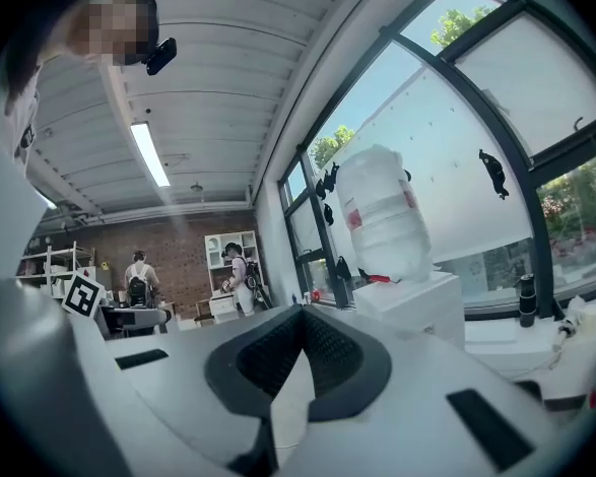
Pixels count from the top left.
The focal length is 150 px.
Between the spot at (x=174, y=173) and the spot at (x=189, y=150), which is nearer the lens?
the spot at (x=189, y=150)
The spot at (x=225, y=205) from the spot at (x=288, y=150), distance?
1.92 m
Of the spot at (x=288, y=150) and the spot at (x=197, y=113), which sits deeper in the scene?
the spot at (x=288, y=150)
